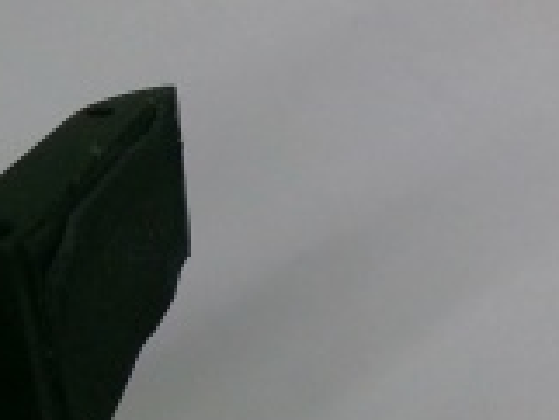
Pixel <508, 341> sits 8.9 in from the camera.
Of pixel <373, 376> and pixel <81, 161>, the one sitting further away is pixel <373, 376>.
By my estimate, pixel <425, 328> is 8.8 in from the camera.
Weighing pixel <341, 414> against pixel <543, 157> for camera distance, the nearer is pixel <341, 414>.
The distance from the camera to pixel <456, 275> is 9.1 in.
